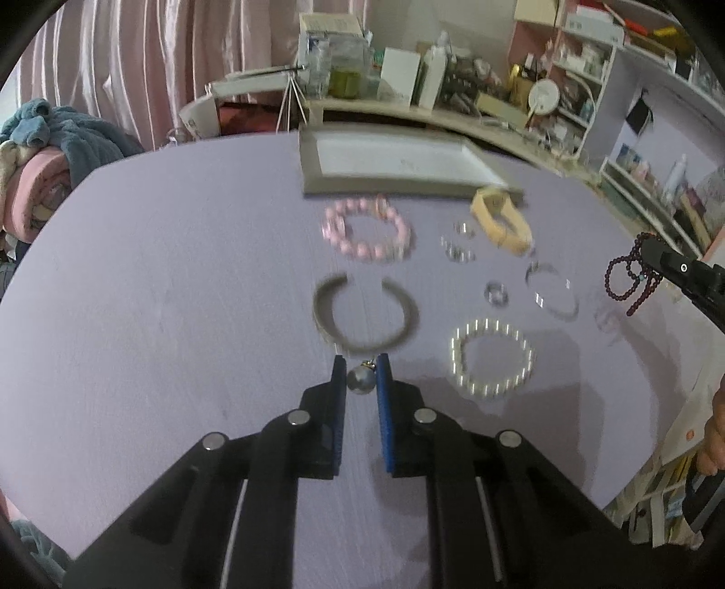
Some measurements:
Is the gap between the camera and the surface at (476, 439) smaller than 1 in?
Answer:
No
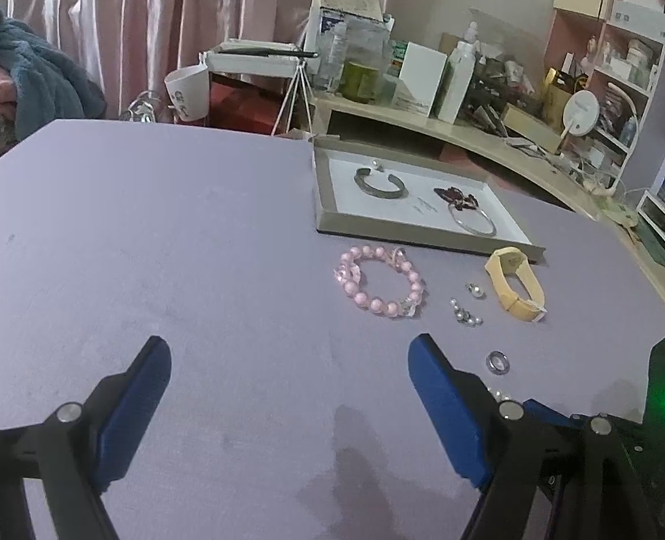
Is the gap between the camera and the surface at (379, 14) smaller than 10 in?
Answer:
No
